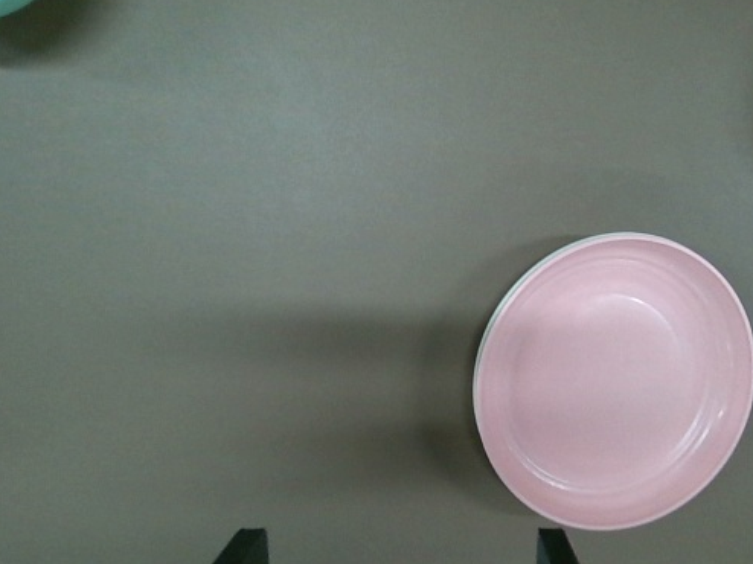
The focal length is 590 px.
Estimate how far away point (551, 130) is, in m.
0.379
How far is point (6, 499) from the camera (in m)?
0.363
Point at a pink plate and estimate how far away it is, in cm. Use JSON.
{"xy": [615, 366], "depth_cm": 40.6}
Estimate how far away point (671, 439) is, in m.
0.421
